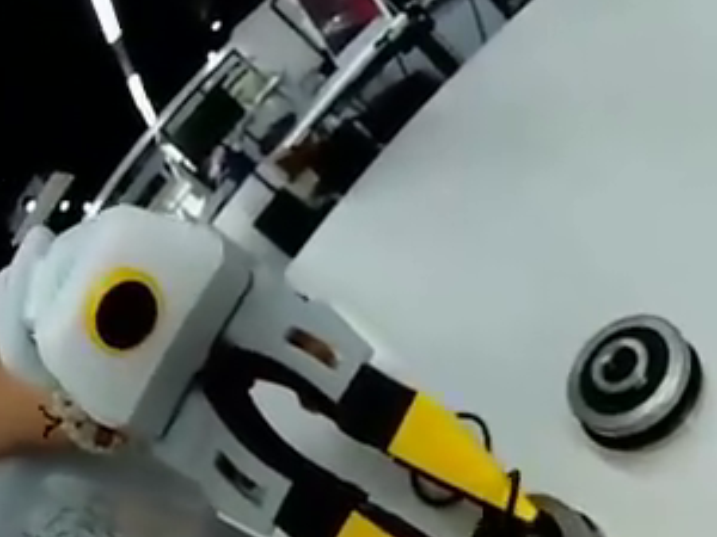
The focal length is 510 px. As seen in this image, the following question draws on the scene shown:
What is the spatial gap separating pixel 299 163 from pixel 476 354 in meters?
4.178

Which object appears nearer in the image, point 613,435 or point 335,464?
point 613,435

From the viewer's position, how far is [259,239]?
400.2 cm

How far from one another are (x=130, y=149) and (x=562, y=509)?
6262 mm

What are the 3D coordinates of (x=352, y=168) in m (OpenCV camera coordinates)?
(-0.067, -0.785, 3.956)

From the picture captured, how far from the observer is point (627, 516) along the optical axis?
11.9cm

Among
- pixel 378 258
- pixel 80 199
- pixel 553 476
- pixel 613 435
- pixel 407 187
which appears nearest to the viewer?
pixel 613 435

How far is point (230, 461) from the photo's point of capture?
0.164 meters

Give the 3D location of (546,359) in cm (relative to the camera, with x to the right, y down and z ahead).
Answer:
(7.4, 3.7, 19.0)

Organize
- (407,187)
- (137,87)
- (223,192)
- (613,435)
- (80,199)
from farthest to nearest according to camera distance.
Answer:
(80,199) > (137,87) > (223,192) > (407,187) > (613,435)

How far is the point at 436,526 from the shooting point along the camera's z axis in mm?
178

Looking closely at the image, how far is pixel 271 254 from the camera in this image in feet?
13.235

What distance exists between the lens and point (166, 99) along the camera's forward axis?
17.580 feet

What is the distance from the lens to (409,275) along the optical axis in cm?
34.1

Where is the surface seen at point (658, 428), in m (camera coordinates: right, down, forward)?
(0.083, 0.046, 0.119)

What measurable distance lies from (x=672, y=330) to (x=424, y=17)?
2.581ft

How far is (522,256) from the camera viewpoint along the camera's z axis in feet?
0.822

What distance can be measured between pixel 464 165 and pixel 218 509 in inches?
12.82

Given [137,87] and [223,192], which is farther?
[137,87]

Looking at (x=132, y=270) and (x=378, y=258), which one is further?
(x=378, y=258)

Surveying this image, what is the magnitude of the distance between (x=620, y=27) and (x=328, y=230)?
1.270 feet

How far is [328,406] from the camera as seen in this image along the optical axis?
15.8 cm

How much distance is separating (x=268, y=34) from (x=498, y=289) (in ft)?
19.609
